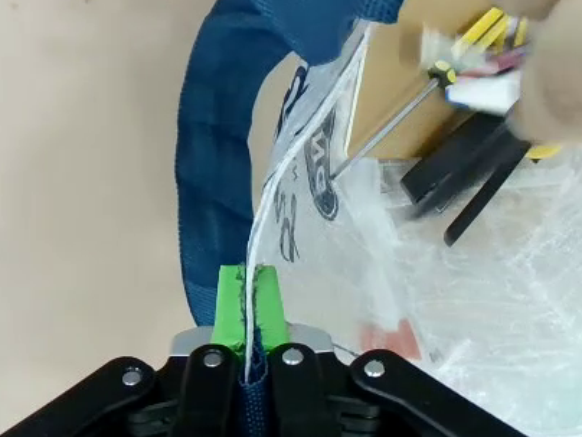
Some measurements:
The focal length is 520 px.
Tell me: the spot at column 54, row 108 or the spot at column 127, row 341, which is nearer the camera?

spot at column 54, row 108

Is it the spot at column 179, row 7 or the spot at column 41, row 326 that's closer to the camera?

spot at column 179, row 7

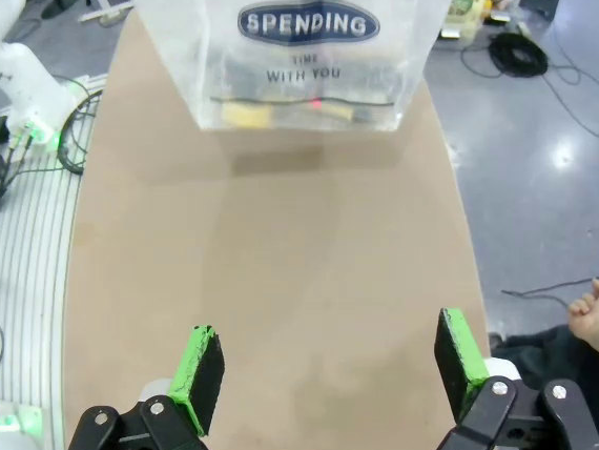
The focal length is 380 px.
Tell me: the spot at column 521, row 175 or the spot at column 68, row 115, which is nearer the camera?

spot at column 68, row 115

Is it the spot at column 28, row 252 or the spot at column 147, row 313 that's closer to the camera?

spot at column 147, row 313

